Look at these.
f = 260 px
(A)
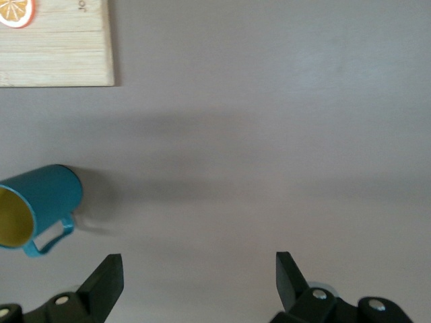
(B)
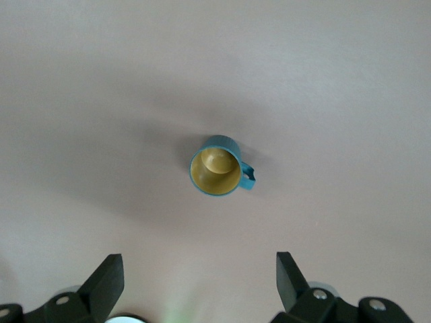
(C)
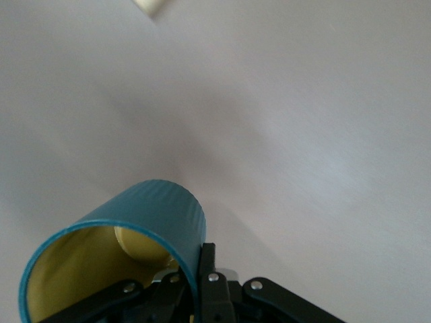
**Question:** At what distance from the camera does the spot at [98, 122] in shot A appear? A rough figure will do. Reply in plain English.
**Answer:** Maybe 13 inches.

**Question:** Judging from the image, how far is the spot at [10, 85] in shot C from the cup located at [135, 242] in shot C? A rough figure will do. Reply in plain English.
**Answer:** My estimate is 9 inches.

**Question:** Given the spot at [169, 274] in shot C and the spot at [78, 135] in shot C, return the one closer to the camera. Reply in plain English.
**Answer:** That's the spot at [169, 274] in shot C.

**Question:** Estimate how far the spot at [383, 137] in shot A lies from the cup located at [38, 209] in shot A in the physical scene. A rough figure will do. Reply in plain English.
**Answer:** Close to 16 inches.

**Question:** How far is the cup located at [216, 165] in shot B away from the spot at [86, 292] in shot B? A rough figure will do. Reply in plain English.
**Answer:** Looks like 15 inches.

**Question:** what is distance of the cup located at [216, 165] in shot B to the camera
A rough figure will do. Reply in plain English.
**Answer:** Its depth is about 19 inches.

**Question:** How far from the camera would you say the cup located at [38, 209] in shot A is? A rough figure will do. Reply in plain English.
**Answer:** Around 11 inches.

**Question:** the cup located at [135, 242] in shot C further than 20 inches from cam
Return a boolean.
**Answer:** false

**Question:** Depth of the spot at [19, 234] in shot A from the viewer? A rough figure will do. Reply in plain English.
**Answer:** I'd say 12 inches.

